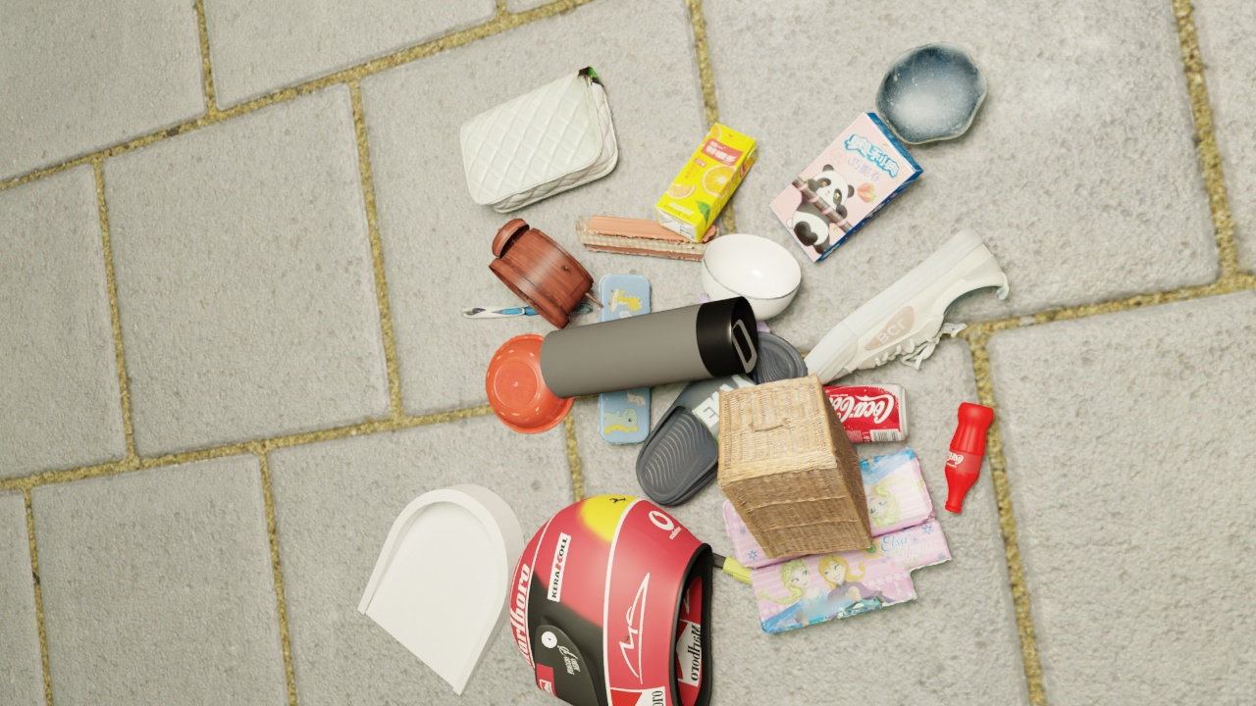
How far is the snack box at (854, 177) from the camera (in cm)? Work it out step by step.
Edges: (789, 233), (896, 139)
Physical span ≈ 15.7 cm
Apparent span = sqrt((896 - 789)^2 + (233 - 139)^2) = 142 px
Focal length ≈ 900 px
Depth = focal length * physical span / apparent span = 900 * 15.7 / 142 = 99.5 cm
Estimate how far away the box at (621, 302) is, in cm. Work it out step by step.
Edges: (625, 274), (624, 444)
Physical span ≈ 20.7 cm
Apparent span = sqrt((625 - 624)^2 + (444 - 274)^2) = 170 px
Depth = focal length * physical span / apparent span = 900 * 20.7 / 170 = 109.6 cm
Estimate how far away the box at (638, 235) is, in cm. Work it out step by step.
Edges: (575, 226), (713, 239)
Physical span ≈ 17.0 cm
Apparent span = sqrt((713 - 575)^2 + (239 - 226)^2) = 139 px
Depth = focal length * physical span / apparent span = 900 * 17.0 / 139 = 110.1 cm
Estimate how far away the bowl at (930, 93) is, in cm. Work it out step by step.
Edges: (876, 93), (987, 93)
Physical span ≈ 11.9 cm
Apparent span = 987 - 876 = 111 px
Depth = focal length * physical span / apparent span = 900 * 11.9 / 111 = 96.5 cm
